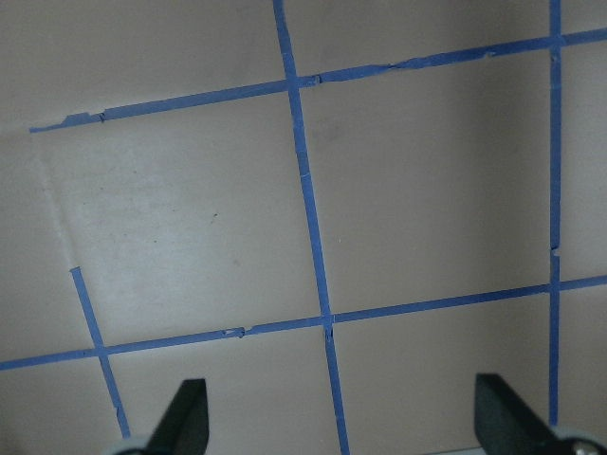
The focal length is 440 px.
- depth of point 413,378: 19.4 inches.
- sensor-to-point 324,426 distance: 20.1 inches.
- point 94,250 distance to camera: 17.6 inches.
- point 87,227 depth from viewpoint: 17.3 inches.
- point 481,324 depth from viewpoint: 18.7 inches.
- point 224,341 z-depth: 18.8 inches.
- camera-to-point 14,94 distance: 15.8 inches.
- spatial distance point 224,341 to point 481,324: 11.0 inches.
